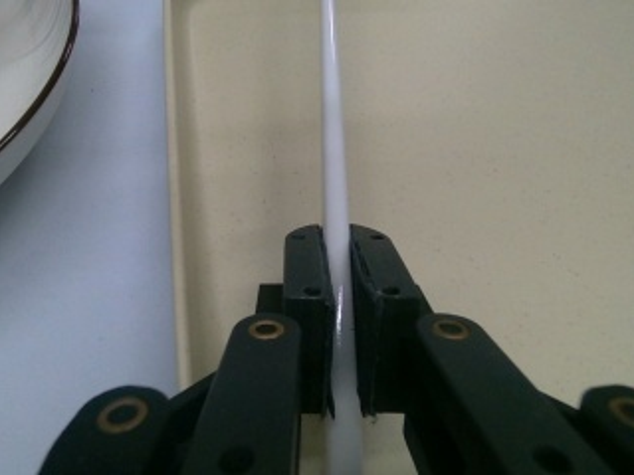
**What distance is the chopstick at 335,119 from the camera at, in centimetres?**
approx. 11.7 centimetres

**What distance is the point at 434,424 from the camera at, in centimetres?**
approx. 6.8 centimetres

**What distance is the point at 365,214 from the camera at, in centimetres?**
approx. 12.8 centimetres

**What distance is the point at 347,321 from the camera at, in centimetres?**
approx. 8.6 centimetres

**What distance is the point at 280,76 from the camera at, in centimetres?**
approx. 15.4 centimetres

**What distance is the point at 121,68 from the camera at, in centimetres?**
approx. 14.9 centimetres

